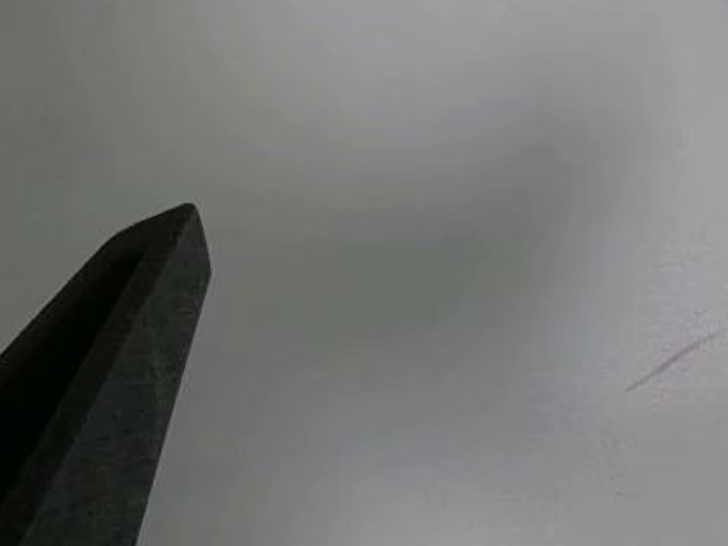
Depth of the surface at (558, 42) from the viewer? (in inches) approx. 9.2 in
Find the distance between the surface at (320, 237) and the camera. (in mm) approx. 234 mm
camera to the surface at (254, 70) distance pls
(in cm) approx. 23.6 cm
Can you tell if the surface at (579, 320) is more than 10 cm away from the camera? yes
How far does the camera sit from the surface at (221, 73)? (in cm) approx. 23.6 cm
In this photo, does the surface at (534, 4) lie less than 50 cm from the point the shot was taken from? yes
